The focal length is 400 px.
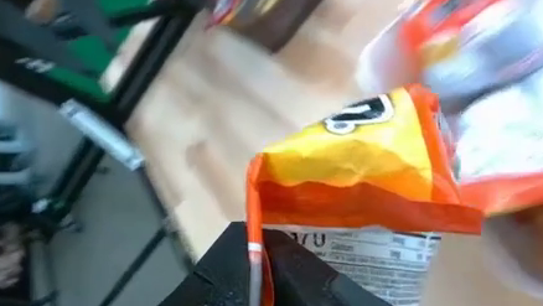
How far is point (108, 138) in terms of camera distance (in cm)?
60.4

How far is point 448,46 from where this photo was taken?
0.262 meters

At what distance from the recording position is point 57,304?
233.4 centimetres

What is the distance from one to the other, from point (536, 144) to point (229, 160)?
0.321 metres

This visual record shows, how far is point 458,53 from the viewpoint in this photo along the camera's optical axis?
0.862 ft

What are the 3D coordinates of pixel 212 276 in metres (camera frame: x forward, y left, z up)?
(0.071, 0.011, -0.022)

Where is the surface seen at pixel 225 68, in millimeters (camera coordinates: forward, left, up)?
(548, 65, 114)

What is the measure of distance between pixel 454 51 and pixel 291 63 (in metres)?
0.227

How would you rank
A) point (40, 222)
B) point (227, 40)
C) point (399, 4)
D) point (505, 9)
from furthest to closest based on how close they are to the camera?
point (40, 222) → point (227, 40) → point (399, 4) → point (505, 9)

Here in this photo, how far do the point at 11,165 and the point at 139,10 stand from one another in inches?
77.22

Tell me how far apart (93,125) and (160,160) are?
130 mm

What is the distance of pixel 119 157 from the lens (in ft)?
2.128

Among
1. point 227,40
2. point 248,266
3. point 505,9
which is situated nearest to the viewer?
point 248,266

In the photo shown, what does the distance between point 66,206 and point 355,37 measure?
0.595 metres

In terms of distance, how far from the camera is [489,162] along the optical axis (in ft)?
0.708

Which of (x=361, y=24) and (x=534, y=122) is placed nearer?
(x=534, y=122)

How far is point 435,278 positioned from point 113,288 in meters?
2.029

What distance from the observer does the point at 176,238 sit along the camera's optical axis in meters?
0.497

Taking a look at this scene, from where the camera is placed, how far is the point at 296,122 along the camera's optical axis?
434 mm

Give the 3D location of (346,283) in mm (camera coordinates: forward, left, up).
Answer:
(72, -13, -23)

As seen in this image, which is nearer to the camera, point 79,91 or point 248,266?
point 248,266

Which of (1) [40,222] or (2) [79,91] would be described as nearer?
(2) [79,91]

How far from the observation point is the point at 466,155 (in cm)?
22.3
